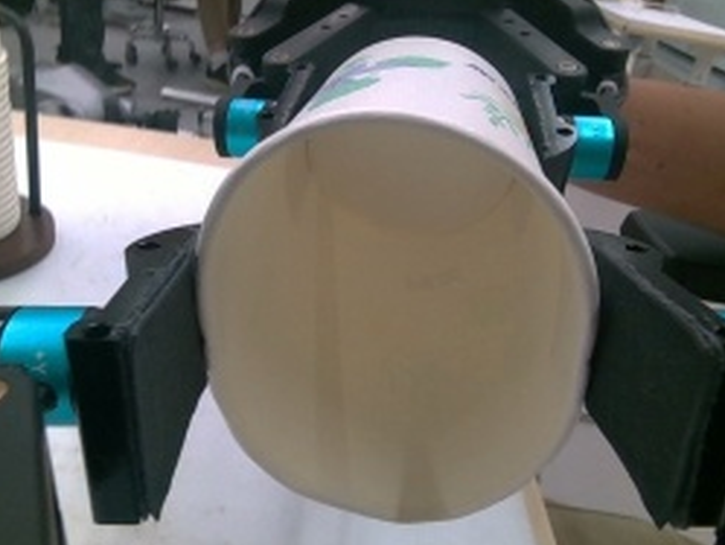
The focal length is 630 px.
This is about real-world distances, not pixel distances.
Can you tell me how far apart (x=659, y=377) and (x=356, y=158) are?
0.076 metres

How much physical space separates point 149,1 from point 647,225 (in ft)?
11.137

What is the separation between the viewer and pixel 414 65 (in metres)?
0.105

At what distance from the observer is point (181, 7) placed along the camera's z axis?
319.9 cm

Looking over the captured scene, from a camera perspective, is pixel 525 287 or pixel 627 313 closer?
pixel 627 313

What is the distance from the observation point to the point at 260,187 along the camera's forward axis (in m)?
0.098

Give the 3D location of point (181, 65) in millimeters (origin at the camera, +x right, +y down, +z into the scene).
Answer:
(-892, -1022, 3063)

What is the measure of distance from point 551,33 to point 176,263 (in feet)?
0.475

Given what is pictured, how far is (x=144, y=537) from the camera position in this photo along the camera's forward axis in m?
0.217

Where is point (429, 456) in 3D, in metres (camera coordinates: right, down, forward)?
(0.011, 0.030, 0.106)

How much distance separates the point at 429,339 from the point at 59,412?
6.6 cm

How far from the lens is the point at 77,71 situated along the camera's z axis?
219.2cm

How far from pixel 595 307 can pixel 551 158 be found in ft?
0.190

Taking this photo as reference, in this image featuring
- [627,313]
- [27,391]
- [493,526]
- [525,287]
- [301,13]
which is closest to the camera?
[27,391]

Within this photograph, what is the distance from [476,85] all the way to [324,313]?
49 mm

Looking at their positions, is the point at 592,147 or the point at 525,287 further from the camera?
the point at 592,147

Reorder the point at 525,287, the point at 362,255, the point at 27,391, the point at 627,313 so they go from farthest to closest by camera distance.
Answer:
the point at 362,255 > the point at 525,287 > the point at 627,313 > the point at 27,391

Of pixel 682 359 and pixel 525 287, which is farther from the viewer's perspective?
pixel 525 287

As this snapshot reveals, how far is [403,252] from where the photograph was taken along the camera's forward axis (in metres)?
0.135

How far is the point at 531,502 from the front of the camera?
26.5 centimetres

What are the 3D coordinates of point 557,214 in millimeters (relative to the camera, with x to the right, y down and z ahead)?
(25, -8, 83)

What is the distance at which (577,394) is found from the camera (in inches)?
3.73

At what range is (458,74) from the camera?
107 mm
